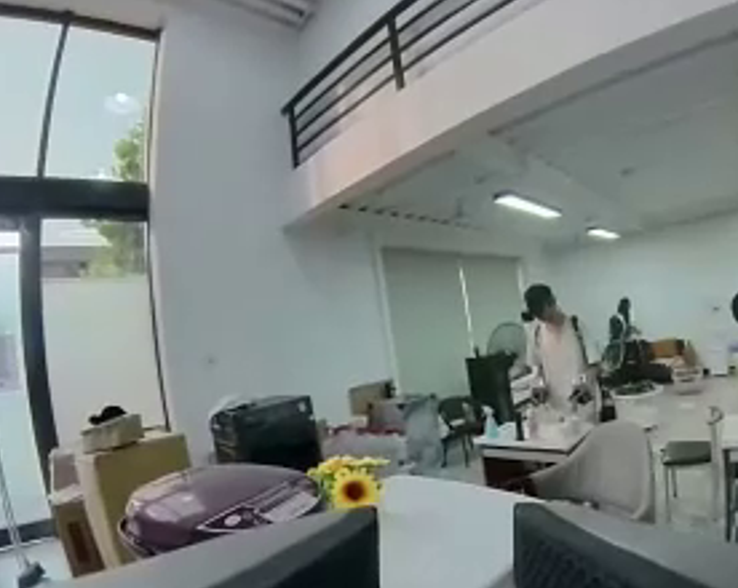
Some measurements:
**Question:** Give me the depth of the cooker @ (220, 503).
**Answer:** Depth: 54 cm.

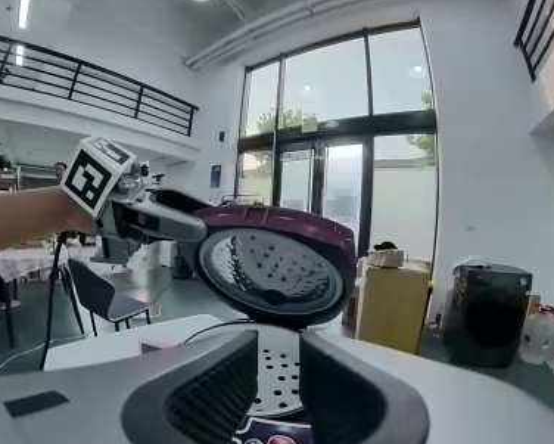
**Question:** Give me the depth of point (372, 140).
**Answer:** Depth: 302 cm.

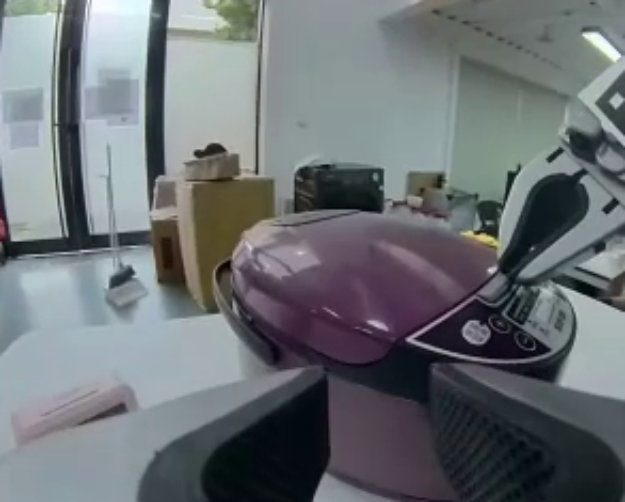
**Question:** Give me the depth of the cooker @ (367, 306).
**Answer:** Depth: 22 cm.

